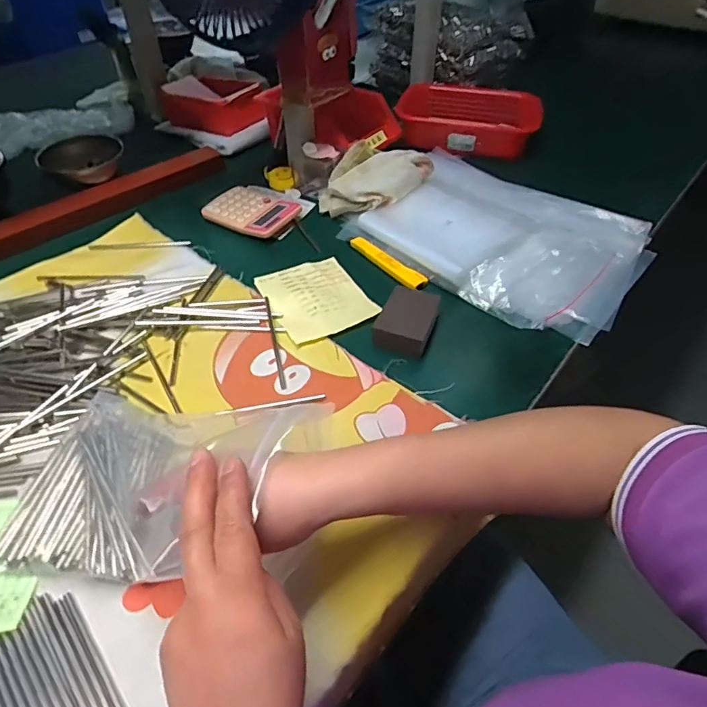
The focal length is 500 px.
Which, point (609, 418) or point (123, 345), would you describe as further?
point (123, 345)

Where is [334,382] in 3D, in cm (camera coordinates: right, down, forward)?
(-1.7, 2.7, 47.0)

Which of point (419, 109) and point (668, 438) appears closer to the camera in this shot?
point (668, 438)

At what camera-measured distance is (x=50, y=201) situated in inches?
26.37

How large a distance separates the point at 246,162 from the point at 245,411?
1.585 ft

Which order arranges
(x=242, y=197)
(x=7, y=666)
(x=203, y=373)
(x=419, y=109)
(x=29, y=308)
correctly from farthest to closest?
(x=419, y=109) → (x=242, y=197) → (x=29, y=308) → (x=203, y=373) → (x=7, y=666)

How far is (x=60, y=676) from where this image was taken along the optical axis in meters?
0.314

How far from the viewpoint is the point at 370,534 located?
361mm

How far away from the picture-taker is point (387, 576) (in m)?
0.351

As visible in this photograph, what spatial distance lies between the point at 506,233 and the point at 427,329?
0.181 meters

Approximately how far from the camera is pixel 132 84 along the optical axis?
32.75 inches

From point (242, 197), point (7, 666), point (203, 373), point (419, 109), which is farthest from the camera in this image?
point (419, 109)

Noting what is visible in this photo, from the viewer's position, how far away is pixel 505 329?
0.509 m

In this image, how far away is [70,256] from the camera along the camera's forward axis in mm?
598

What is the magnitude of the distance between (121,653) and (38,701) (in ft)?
0.159

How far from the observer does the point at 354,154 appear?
0.668m

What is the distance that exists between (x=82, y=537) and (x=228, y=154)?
58.0 cm

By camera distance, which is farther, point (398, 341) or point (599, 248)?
point (599, 248)

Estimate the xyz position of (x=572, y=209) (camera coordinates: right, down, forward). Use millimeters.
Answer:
(269, -177, 609)

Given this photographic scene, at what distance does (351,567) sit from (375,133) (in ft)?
2.007

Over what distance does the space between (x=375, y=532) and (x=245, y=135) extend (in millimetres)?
631

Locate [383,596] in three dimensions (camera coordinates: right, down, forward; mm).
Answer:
(21, 166, 343)

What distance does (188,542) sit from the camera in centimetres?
25.9
